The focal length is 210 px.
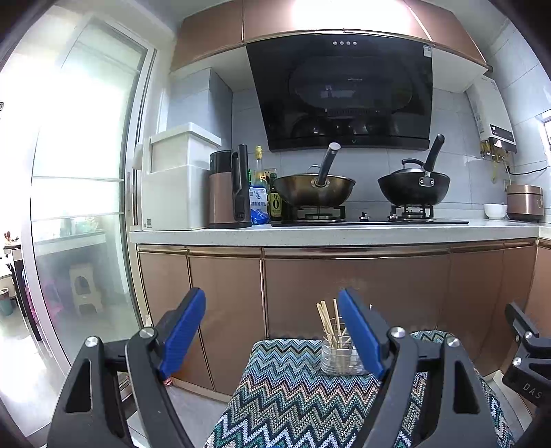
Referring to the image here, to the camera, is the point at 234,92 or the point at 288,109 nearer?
the point at 288,109

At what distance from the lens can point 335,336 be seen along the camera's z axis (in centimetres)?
42.5

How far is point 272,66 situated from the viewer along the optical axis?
2.481 ft

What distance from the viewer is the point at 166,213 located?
2.173 feet

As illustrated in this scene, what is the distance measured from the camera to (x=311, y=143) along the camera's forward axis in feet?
3.43

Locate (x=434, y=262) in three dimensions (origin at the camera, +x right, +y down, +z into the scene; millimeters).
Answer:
(461, 107, 477)

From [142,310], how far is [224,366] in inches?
20.73

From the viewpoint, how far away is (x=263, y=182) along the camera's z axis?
0.93 m

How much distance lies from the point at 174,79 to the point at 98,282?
1142 millimetres

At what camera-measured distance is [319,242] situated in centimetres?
54.5

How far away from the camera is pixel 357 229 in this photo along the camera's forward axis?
0.52m

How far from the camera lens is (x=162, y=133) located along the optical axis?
0.66m

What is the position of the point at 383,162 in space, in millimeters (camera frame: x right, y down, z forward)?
(584, -336, 1013)

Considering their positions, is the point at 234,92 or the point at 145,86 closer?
the point at 145,86

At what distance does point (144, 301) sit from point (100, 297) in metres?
0.24

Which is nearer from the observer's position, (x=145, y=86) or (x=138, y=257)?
(x=138, y=257)

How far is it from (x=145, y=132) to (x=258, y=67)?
2.155ft

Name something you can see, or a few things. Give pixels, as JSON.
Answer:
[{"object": "clear glass holder", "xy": [339, 359]}]
